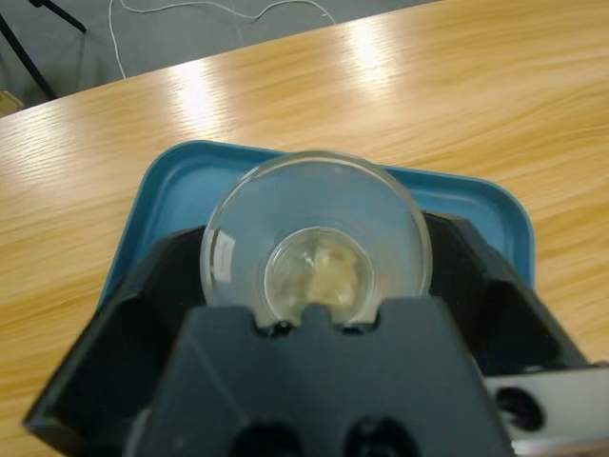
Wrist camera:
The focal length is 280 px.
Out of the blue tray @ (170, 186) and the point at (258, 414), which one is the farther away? the blue tray @ (170, 186)
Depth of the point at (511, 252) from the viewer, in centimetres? about 16.5 cm
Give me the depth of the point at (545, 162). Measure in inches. about 7.2 in
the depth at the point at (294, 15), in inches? about 47.4 in
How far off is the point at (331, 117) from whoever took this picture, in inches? about 7.9 in
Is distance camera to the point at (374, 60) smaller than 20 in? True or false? true
